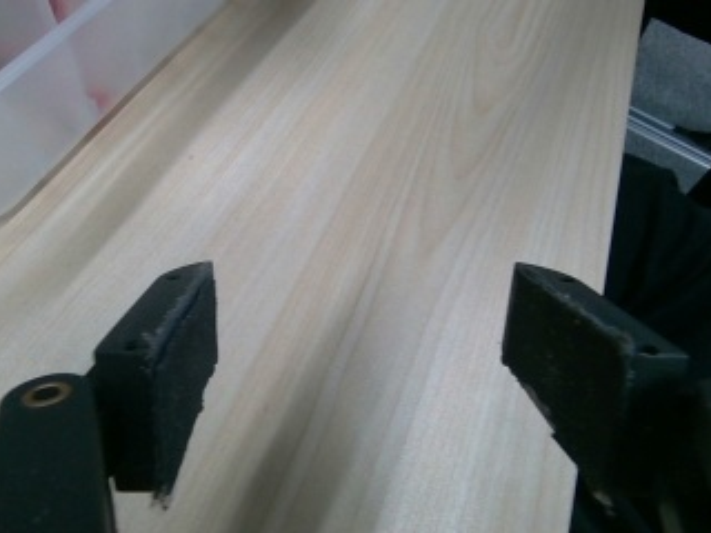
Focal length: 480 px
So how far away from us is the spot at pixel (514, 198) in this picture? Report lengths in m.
0.203
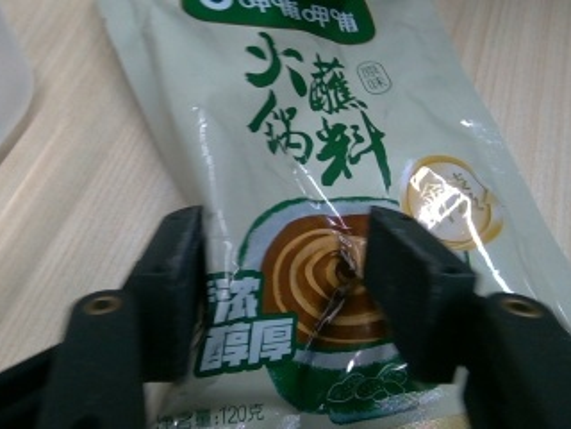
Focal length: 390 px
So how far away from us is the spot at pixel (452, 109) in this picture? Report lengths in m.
0.140
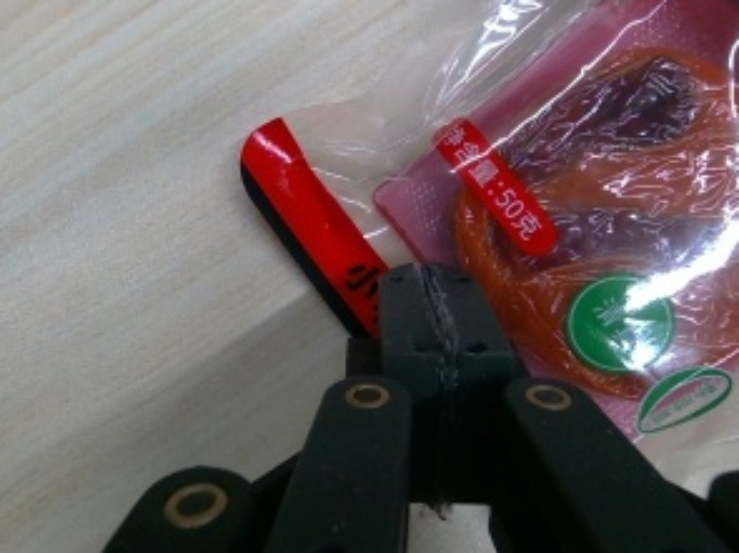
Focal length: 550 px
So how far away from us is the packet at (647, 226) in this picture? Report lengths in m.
0.088
